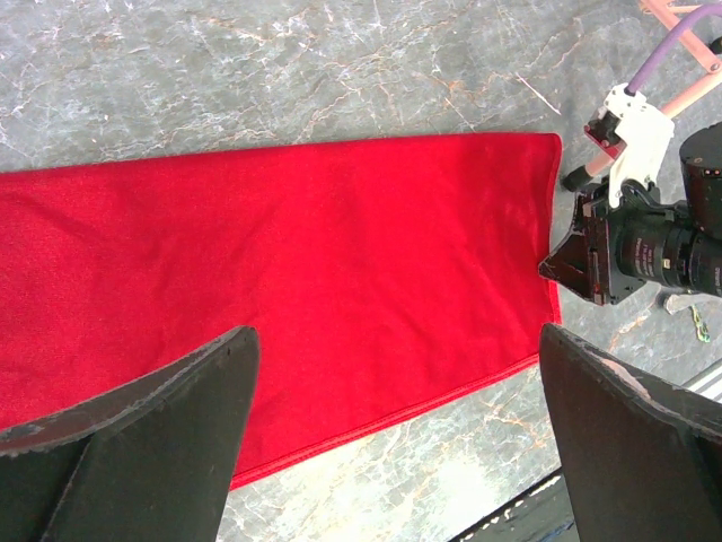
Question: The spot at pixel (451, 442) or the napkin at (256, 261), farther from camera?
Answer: The spot at pixel (451, 442).

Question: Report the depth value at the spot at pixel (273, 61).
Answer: 34.6 cm.

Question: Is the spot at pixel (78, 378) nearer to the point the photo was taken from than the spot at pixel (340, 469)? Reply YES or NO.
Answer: YES.

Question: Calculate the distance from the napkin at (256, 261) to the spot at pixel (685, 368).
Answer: 58.7 cm.

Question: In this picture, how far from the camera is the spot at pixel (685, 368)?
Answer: 61.3 cm.

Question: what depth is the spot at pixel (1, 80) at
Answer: 28.3 cm.

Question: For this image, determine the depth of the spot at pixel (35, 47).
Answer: 28.8 cm.

